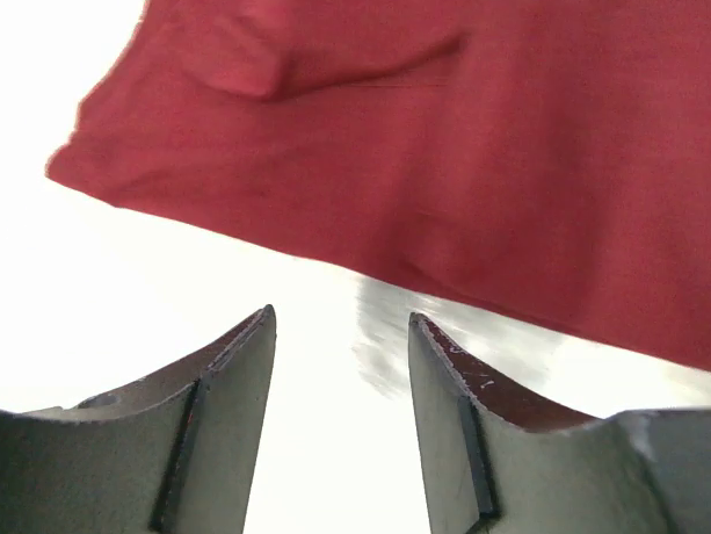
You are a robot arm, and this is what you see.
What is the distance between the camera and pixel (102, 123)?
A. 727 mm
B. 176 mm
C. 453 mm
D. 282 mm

D

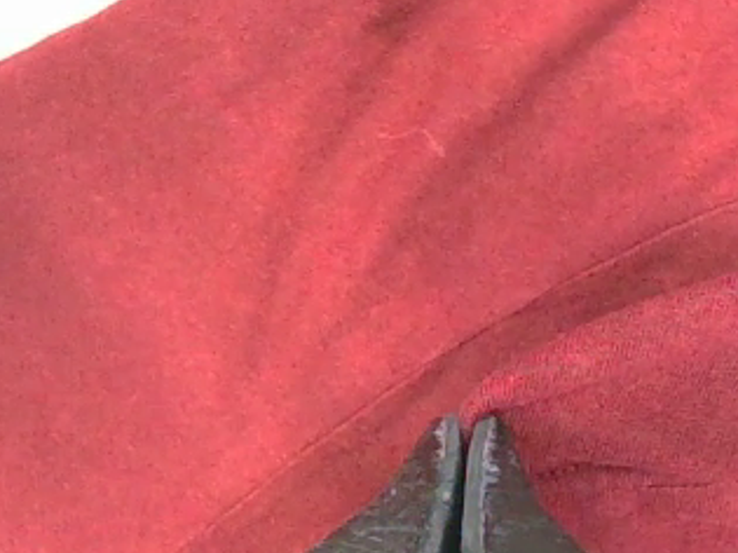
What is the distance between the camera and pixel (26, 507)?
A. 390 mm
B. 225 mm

B

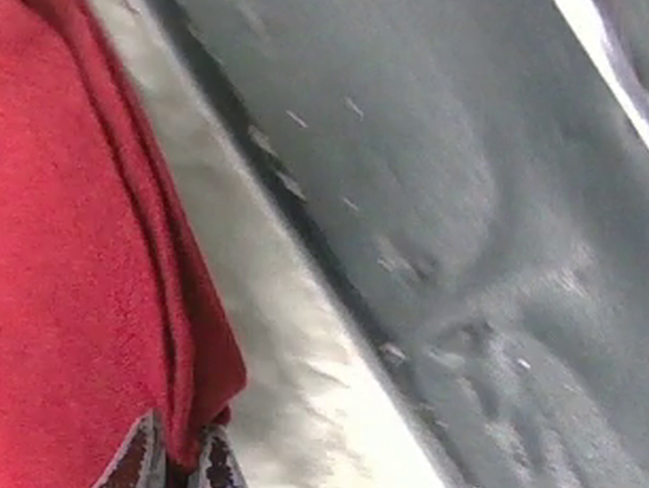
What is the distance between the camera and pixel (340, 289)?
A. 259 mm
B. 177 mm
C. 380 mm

B

